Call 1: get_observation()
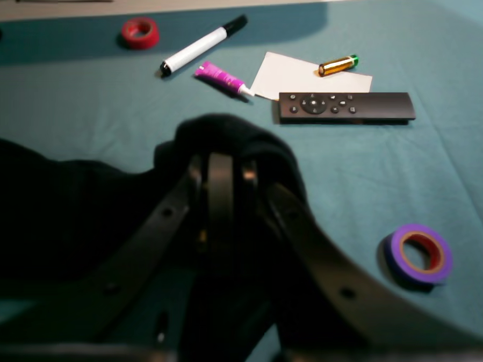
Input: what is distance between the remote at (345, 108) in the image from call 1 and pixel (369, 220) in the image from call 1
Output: That's roughly 5.0 inches.
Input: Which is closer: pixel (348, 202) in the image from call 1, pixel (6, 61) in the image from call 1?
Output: It's pixel (348, 202) in the image from call 1.
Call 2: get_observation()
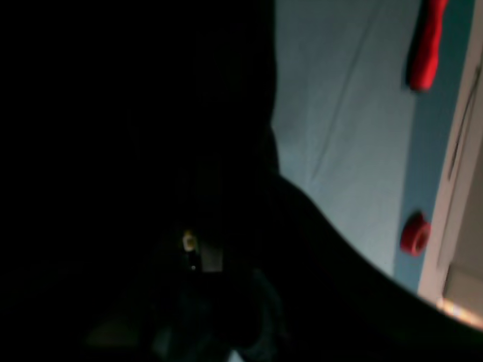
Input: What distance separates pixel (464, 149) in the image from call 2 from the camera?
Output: I'd say 15.1 inches.
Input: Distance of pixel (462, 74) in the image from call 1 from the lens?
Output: Roughly 14.8 inches from the viewpoint.
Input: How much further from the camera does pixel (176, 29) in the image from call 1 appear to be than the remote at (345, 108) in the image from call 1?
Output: Looks like 2.6 inches.
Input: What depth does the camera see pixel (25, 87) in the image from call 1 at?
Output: Close to 13.6 inches.
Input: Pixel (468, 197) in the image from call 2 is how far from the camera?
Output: About 17.5 inches from the camera.
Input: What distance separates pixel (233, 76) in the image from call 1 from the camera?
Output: Estimated at 14.0 inches.
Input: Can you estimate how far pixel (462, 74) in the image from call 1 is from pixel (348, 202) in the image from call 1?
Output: The distance is about 9.7 inches.
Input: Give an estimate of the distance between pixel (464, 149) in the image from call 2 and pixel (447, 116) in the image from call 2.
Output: They're about 3.7 inches apart.
